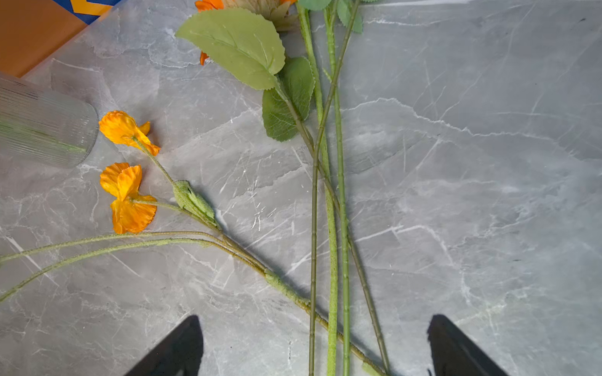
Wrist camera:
| 3D dist the orange-bloomed stem near [128, 198] to the spot at [84, 233] | 8.9 centimetres |
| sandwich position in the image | Not in frame |
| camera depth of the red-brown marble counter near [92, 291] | Not visible |
